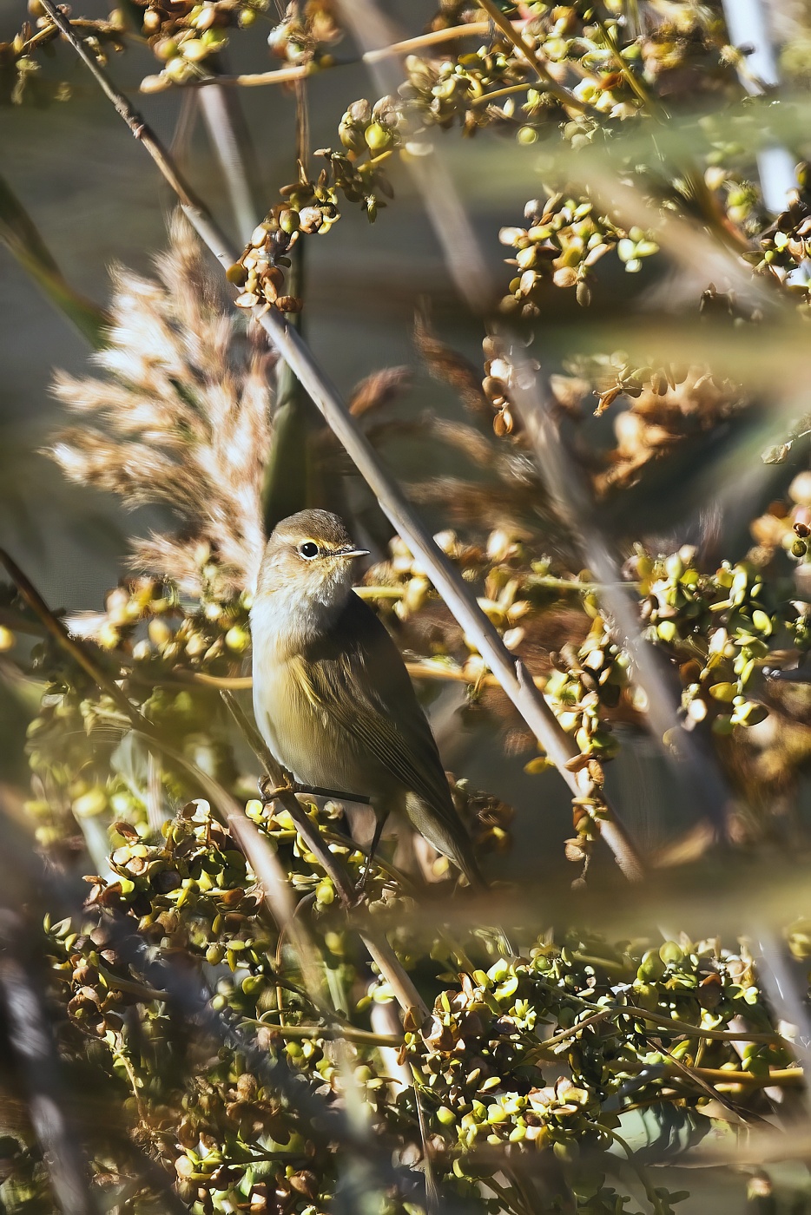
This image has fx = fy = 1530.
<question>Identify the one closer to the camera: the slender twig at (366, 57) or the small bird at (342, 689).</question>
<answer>the slender twig</answer>
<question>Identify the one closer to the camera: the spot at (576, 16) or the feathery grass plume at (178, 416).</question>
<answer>the spot at (576, 16)</answer>
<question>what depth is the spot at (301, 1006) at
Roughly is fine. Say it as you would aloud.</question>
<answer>thirty-seven centimetres</answer>
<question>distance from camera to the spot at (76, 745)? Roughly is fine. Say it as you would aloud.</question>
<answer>thirty-nine centimetres</answer>
